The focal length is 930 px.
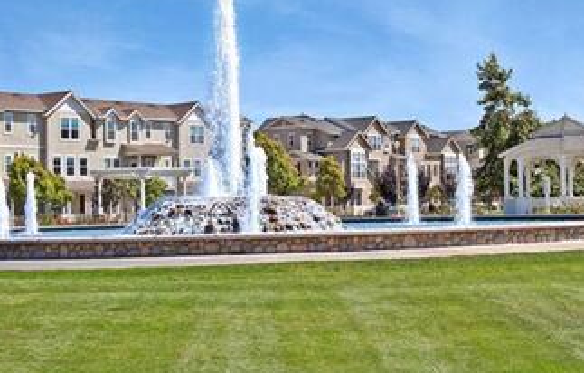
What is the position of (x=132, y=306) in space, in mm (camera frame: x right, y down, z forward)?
(-2168, 1641, 13196)

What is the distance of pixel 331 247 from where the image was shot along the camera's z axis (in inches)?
763

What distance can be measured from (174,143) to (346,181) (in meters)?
16.0

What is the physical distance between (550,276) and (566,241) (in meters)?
6.26

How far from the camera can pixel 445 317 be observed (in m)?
12.3

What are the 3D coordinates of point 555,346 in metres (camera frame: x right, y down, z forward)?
(3.05, 1.85, 10.69)

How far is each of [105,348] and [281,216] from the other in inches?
567

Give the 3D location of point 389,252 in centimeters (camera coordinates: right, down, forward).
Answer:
(200, 134, 1905)

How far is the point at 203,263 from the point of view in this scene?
687 inches

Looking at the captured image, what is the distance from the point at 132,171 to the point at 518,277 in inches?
1413

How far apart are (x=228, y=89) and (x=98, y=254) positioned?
9502 millimetres

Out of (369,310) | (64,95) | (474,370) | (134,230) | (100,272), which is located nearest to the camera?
(474,370)

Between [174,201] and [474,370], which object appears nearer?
[474,370]

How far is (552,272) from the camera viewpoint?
642 inches

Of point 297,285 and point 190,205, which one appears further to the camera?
point 190,205

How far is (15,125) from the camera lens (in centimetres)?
6317

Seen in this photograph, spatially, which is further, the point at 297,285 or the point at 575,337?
the point at 297,285

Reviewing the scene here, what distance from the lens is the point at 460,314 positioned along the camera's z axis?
12.5 metres

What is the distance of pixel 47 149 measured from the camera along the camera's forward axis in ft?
211

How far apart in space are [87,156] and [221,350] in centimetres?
5753

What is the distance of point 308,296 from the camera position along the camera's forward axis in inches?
547

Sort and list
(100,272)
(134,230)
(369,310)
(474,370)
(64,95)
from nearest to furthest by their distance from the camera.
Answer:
1. (474,370)
2. (369,310)
3. (100,272)
4. (134,230)
5. (64,95)

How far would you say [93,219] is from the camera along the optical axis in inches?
2407
